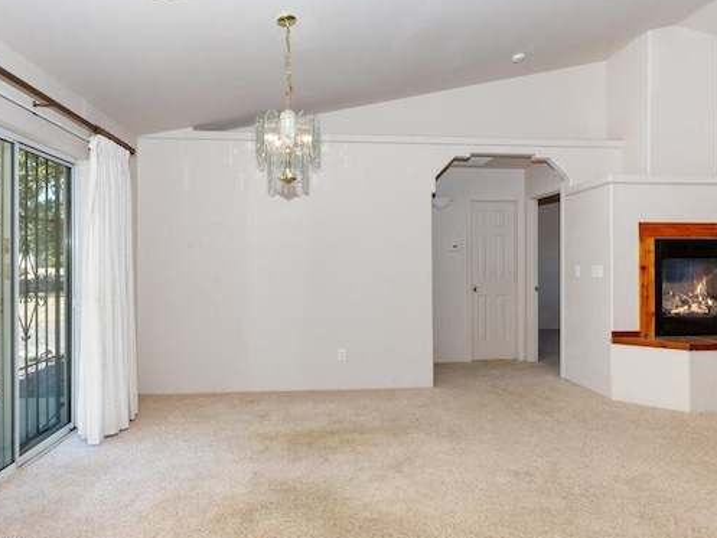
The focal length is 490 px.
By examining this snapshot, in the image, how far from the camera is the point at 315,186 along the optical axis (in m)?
4.94

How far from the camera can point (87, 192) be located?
3.69m

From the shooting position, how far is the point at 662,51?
4676mm

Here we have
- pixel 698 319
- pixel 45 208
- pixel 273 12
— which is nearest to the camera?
pixel 273 12

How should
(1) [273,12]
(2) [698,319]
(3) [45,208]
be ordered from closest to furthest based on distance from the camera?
(1) [273,12]
(3) [45,208]
(2) [698,319]

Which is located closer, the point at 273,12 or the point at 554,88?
the point at 273,12

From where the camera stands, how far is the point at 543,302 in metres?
9.55

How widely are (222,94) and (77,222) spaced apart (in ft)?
5.08

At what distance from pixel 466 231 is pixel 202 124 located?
135 inches

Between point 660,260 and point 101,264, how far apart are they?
15.5 feet

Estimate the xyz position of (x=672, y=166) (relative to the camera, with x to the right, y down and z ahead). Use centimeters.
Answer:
(300, -98, 476)

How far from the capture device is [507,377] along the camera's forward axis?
215 inches

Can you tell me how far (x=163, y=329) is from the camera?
481cm

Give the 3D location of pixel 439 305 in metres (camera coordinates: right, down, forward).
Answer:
(1.02, 0.46, 6.26)

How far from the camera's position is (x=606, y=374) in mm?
4612

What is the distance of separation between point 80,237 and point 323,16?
8.00 feet

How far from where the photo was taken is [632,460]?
3168 mm

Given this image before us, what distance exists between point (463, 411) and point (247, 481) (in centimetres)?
204

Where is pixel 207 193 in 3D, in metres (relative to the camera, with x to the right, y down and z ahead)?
(-1.50, -0.74, 4.84)

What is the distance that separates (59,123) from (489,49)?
11.3 feet

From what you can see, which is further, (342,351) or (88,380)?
(342,351)

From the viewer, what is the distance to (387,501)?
2642mm

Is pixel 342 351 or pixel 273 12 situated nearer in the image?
pixel 273 12
